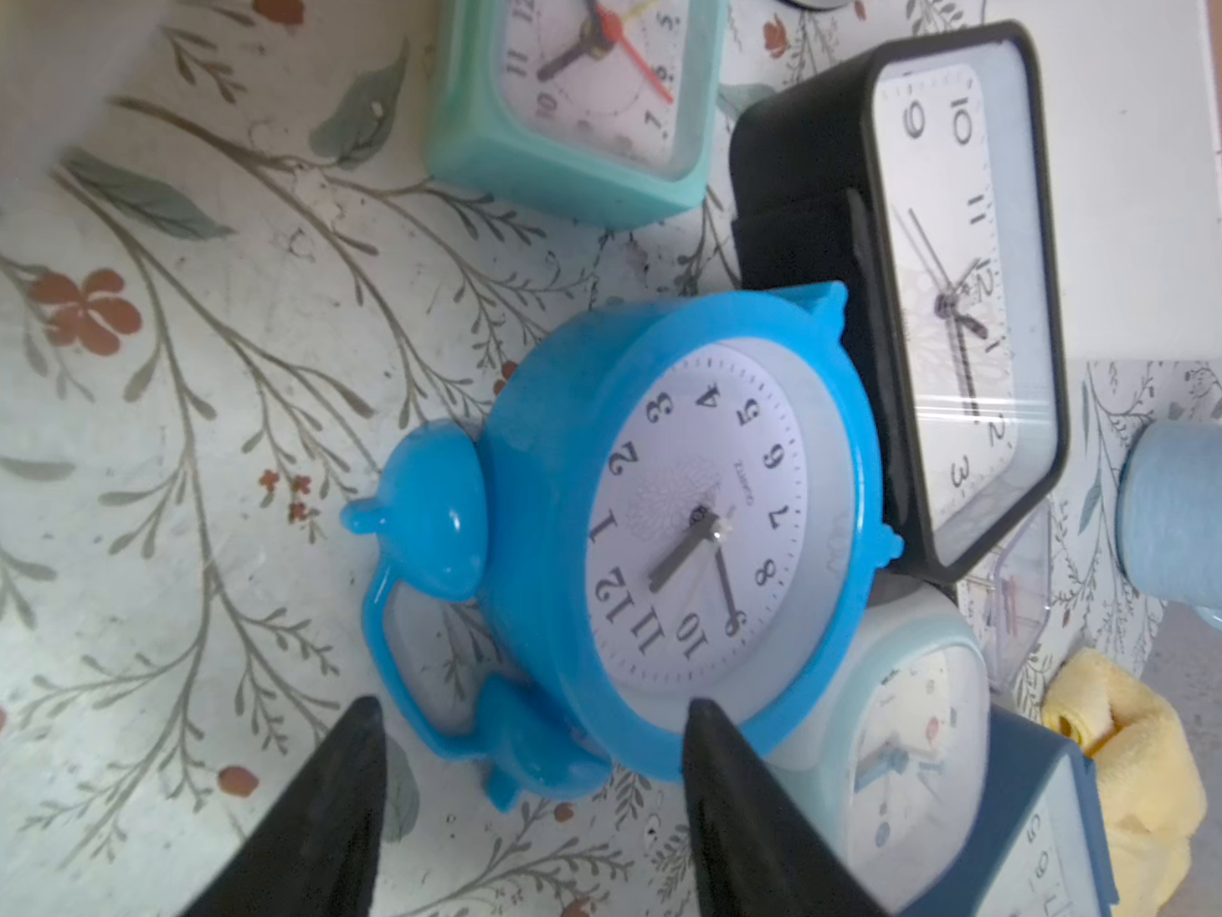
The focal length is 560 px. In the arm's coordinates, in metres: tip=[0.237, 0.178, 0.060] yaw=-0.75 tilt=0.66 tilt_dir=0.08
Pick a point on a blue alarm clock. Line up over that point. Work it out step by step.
Blue alarm clock: at (687, 522)
Going straight down, the gripper lands at: (446, 634)
Error right in the picture: about 0.050 m
Error up in the picture: about 0.027 m
Picture right, in the arm's axes = (cos(yaw), sin(yaw)) = (cos(-0.75), sin(-0.75)) = (0.732, -0.682)
Picture up, in the arm's axes = (-sin(yaw), cos(yaw)) = (0.682, 0.732)
Move = error right * picture right + error up * picture up = 0.050 * (0.732, -0.682) + 0.027 * (0.682, 0.732) = (0.055, -0.014) m
New position = tip + move = (0.237, 0.178) + (0.055, -0.014) = (0.292, 0.164) m
Length of the move = sqrt(0.055^2 + (-0.014)^2) = 0.057 m
Already lined up (within 0.02 m)? 0.057 >= 0.02, so no
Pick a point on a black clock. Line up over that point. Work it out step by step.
Black clock: at (956, 271)
Going straight down, the gripper lands at: (446, 634)
Error right in the picture: about 0.162 m
Error up in the picture: about 0.096 m
Picture right, in the arm's axes = (cos(yaw), sin(yaw)) = (cos(-0.75), sin(-0.75)) = (0.732, -0.682)
Picture up, in the arm's axes = (-sin(yaw), cos(yaw)) = (0.682, 0.732)
Move = error right * picture right + error up * picture up = 0.162 * (0.732, -0.682) + 0.096 * (0.682, 0.732) = (0.184, -0.040) m
New position = tip + move = (0.237, 0.178) + (0.184, -0.040) = (0.421, 0.138) m
Length of the move = sqrt(0.184^2 + (-0.040)^2) = 0.188 m
Already lined up (within 0.02 m)? 0.188 >= 0.02, so no
